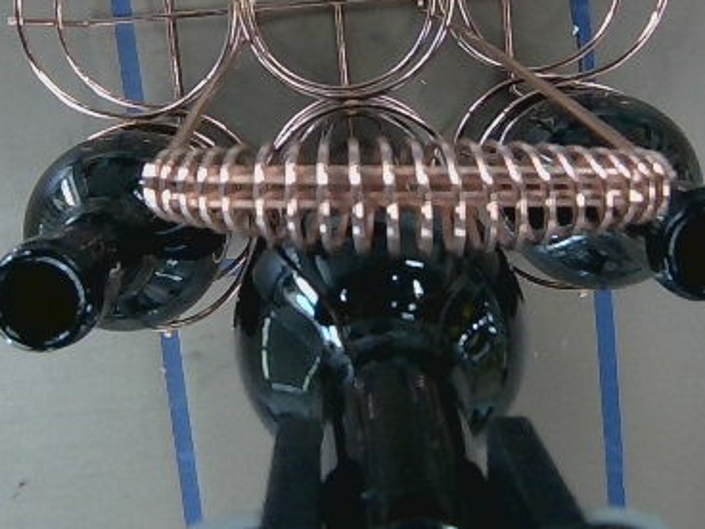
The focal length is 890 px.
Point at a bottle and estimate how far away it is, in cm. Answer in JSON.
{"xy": [94, 261], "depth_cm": 22.7}
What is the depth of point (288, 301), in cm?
19.4
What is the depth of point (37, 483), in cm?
49.2
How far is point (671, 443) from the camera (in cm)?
49.7
